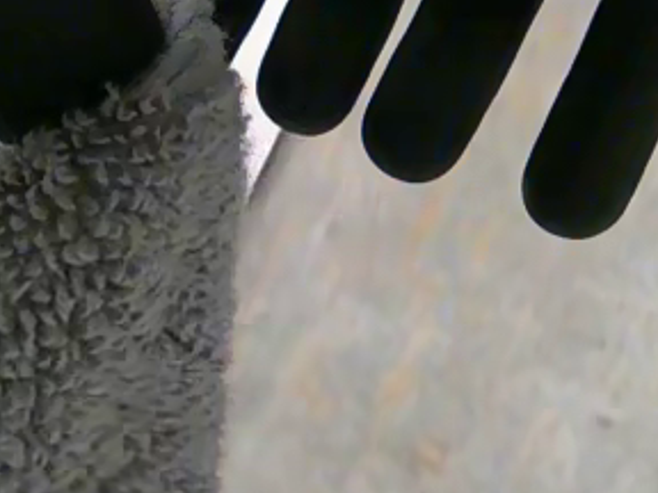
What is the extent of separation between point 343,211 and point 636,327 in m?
0.309

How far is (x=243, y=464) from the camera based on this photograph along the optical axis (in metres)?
0.842

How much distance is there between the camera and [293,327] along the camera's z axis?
866 millimetres

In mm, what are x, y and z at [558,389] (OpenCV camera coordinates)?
(175, 108, 699)

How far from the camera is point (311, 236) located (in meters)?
0.895

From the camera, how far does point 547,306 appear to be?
72.7cm

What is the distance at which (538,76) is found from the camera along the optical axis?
2.643 feet

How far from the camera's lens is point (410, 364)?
0.781m

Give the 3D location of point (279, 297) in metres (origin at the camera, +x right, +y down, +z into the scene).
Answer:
(-0.049, 0.050, 0.889)

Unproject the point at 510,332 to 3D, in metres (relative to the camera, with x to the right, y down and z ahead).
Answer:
(0.146, 0.069, 0.738)

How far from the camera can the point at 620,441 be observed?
657mm

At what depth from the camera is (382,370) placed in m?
0.793

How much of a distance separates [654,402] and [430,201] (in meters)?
0.270

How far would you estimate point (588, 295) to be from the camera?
0.710 meters

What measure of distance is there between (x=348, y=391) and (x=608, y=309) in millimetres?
238
